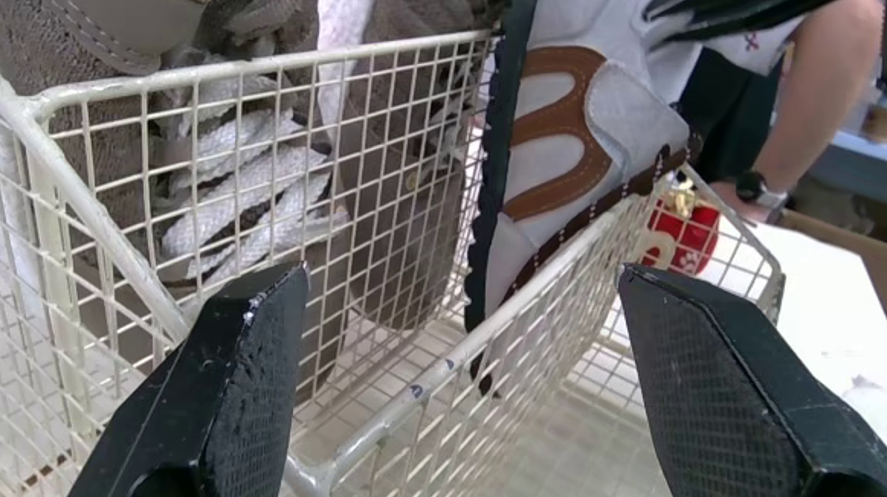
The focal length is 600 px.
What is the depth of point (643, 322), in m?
0.094
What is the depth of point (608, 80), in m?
0.202
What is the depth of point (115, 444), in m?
0.061
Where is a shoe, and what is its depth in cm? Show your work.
Position in the image: (580, 137)
Endpoints: (486, 143), (674, 168)
Span in pixels = sqrt((674 - 486)^2 + (168 - 143)^2) = 190 px
Real span ≈ 6.5 cm
Distance = focal length * real span / span in pixels = 600 * 6.5 / 190 = 20.5 cm
